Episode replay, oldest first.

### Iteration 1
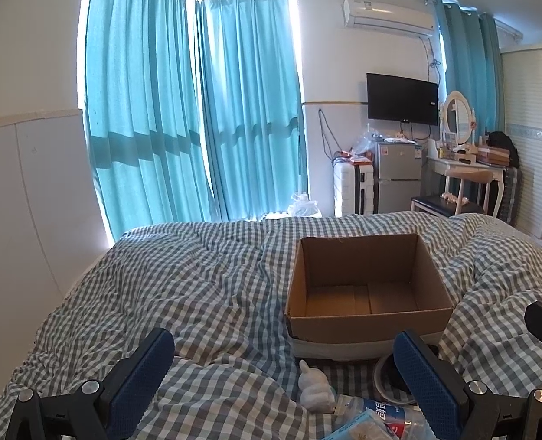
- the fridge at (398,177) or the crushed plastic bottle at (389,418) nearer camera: crushed plastic bottle

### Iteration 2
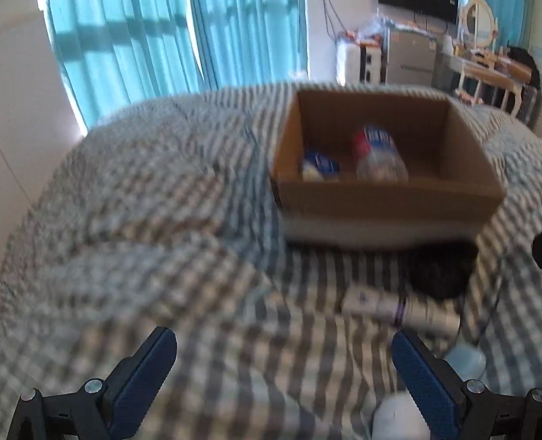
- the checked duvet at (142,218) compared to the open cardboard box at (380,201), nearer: open cardboard box
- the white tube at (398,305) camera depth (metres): 0.21
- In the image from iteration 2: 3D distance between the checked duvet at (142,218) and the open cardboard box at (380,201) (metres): 0.22
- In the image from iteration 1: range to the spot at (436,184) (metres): 2.09
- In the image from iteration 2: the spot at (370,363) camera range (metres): 0.18
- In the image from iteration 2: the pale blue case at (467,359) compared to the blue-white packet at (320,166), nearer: pale blue case
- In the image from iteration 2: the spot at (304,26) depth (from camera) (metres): 1.77
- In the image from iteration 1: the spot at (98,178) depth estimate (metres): 0.93
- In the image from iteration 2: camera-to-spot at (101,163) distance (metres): 0.37
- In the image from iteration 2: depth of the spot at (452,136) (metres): 0.28
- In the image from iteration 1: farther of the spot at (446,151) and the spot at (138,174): spot at (446,151)
